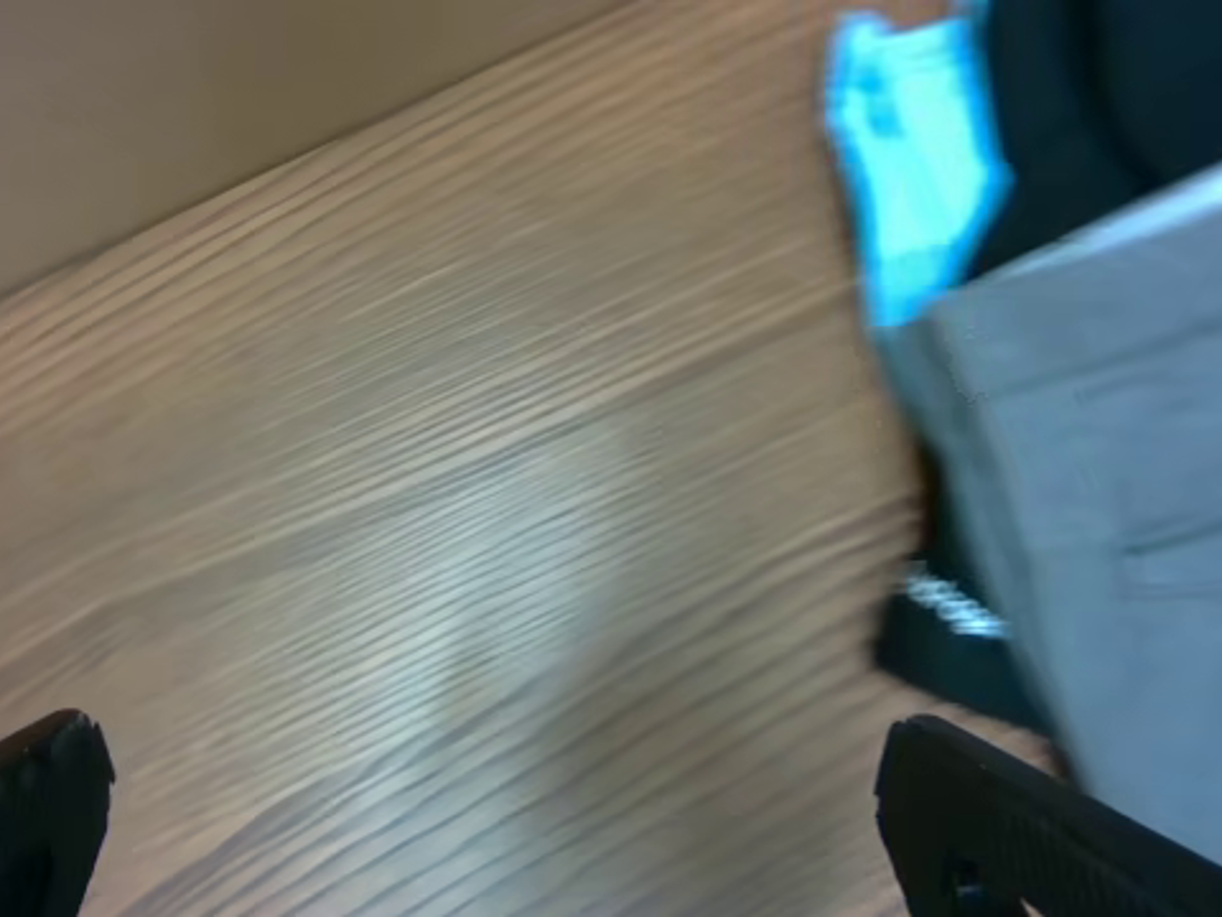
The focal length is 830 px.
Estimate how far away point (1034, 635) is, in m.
0.27
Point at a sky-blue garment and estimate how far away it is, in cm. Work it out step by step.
Location: (917, 154)
Edge pixels: (844, 176), (996, 142)
Size in pixels = sqrt((996 - 844)^2 + (176 - 142)^2) = 156 px
Real size: about 6.1 cm
Depth = focal length * real size / size in pixels = 830 * 6.1 / 156 = 32.5 cm
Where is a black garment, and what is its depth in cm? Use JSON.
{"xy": [1111, 75], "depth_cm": 32.3}
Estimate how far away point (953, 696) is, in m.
0.29
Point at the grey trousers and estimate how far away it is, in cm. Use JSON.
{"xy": [1136, 436], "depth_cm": 27.3}
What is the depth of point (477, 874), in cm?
30.7
